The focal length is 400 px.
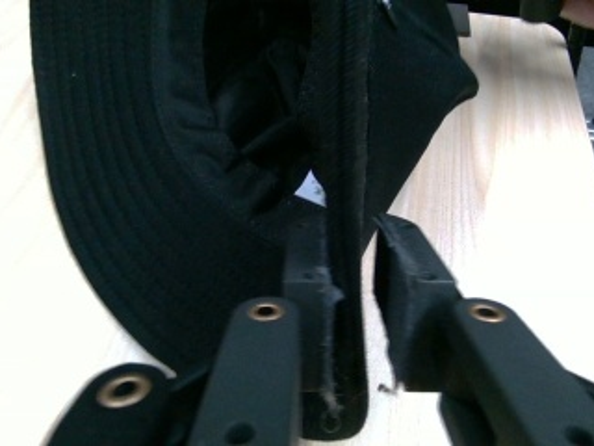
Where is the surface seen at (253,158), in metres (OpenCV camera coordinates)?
(-0.024, -0.035, 0.224)

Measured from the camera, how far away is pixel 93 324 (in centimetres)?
18.2

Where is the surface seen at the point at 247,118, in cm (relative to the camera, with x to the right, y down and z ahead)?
(-2.8, -6.1, 23.5)

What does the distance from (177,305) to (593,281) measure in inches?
7.78

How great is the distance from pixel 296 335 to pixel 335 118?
0.044 metres

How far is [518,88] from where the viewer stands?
10.77 inches

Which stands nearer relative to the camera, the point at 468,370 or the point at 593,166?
the point at 468,370

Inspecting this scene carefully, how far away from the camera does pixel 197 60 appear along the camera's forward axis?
0.238 m

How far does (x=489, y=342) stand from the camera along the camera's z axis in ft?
0.204

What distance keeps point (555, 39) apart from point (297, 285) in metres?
0.345

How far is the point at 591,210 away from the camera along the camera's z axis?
212mm

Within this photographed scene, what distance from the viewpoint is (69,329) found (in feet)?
0.593

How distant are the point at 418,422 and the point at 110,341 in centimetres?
13.3

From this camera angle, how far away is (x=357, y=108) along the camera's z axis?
0.269 feet

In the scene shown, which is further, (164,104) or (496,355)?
(164,104)

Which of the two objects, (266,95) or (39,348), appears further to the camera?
(266,95)

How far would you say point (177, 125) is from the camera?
222mm

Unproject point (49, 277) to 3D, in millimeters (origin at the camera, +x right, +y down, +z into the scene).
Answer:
(-118, 26, 196)

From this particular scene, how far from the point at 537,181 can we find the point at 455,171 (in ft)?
0.153

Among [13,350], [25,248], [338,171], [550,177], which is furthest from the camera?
[550,177]

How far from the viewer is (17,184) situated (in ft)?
0.756

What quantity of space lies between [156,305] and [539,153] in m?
0.231

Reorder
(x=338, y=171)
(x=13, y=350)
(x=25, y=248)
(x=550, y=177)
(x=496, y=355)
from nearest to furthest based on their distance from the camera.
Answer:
(x=496, y=355), (x=338, y=171), (x=13, y=350), (x=25, y=248), (x=550, y=177)
